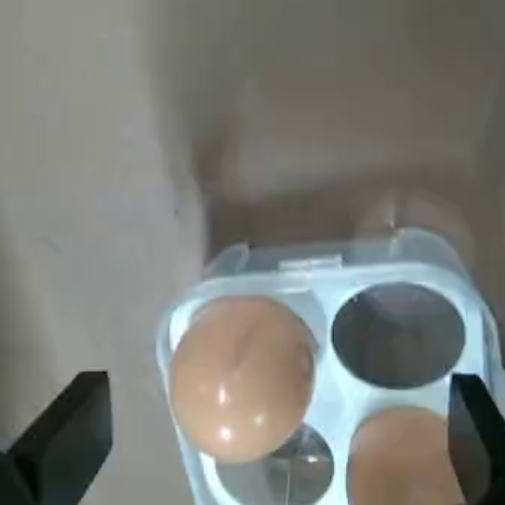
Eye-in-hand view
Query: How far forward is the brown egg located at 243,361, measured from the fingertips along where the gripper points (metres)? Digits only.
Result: 0.006
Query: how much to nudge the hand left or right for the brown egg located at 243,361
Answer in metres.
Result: left 0.012
